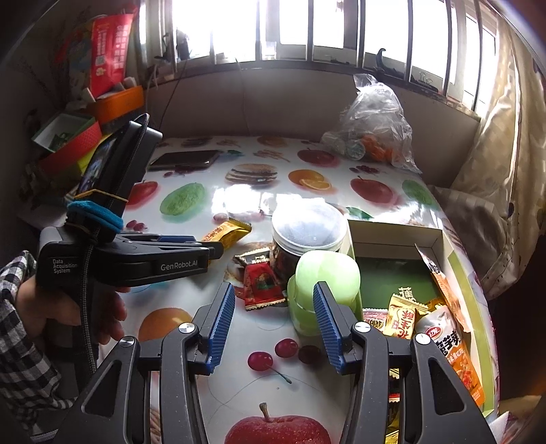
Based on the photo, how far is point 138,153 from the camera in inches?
4.05

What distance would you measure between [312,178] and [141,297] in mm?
325

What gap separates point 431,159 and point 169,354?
741mm

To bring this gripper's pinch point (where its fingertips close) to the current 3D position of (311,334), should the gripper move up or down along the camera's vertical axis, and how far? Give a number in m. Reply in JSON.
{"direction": "down", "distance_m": 0.050}

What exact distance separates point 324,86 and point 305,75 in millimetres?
58

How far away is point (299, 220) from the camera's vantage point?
0.189 m

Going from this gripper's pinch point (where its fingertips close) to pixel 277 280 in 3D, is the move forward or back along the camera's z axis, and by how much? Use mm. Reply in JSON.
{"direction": "forward", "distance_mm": 75}

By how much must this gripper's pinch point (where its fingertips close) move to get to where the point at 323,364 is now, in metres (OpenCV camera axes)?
(0.042, 0.075, 0.019)

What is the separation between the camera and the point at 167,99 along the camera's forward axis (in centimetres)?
50.6

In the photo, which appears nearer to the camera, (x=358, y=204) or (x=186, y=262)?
(x=186, y=262)

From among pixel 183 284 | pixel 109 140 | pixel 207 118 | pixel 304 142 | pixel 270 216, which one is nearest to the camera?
pixel 109 140

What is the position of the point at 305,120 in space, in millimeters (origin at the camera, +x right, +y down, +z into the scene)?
(93, -311, 519)

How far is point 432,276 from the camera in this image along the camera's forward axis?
0.572ft

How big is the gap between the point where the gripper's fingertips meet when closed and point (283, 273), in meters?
0.076

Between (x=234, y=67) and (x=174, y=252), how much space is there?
578mm

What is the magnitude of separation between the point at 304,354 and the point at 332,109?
1.846 feet

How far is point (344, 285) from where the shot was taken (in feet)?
0.441

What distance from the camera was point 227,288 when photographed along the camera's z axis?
0.363 ft

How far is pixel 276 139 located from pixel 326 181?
23.2 centimetres

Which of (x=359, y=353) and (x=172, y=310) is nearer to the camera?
(x=359, y=353)

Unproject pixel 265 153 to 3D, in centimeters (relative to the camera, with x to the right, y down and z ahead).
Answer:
(-1.5, -17.6, 44.6)

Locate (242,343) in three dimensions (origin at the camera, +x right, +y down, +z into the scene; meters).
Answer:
(-0.026, 0.097, 0.164)

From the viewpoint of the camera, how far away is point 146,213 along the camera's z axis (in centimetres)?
29.4

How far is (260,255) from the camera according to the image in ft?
0.724

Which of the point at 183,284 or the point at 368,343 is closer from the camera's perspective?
the point at 368,343

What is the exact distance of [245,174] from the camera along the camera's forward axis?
37.3cm

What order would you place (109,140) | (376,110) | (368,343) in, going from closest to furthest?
(368,343), (109,140), (376,110)
